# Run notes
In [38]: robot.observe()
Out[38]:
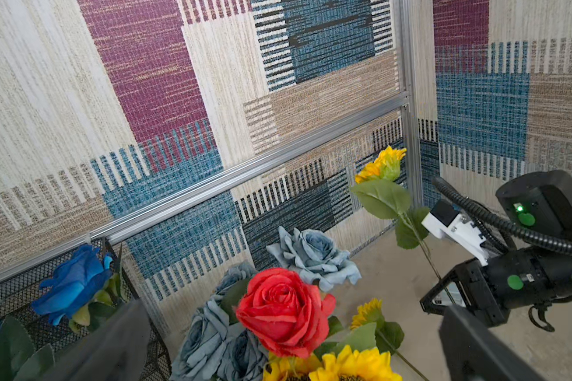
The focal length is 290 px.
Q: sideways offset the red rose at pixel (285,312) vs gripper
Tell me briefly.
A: I'd say 0.014 metres left.
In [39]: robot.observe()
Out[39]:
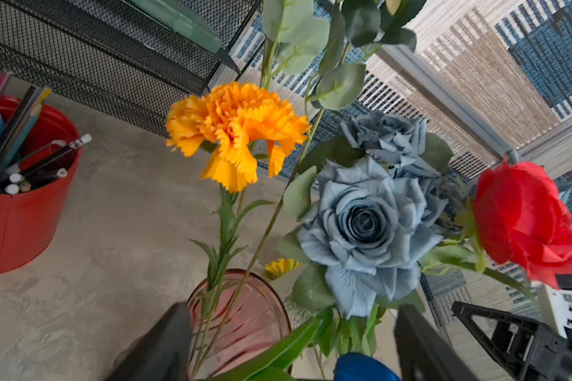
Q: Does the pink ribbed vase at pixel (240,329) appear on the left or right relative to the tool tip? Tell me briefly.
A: Confirmed: left.
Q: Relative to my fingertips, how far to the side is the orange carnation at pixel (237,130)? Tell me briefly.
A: Looks like 0.031 metres left.
